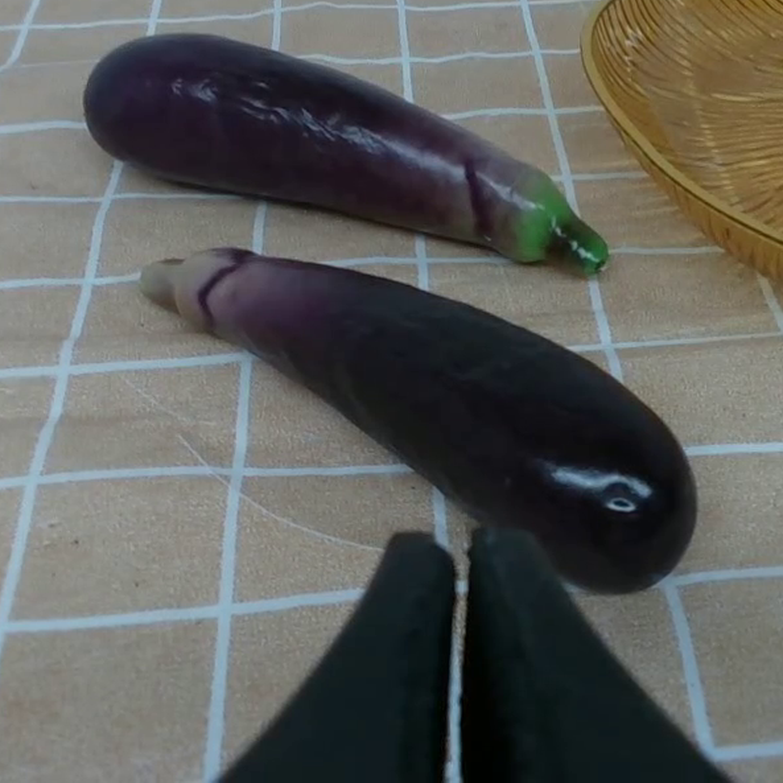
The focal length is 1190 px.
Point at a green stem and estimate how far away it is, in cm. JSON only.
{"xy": [559, 231], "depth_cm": 33.2}
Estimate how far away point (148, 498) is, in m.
0.282
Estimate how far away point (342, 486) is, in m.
0.284
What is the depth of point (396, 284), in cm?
29.8
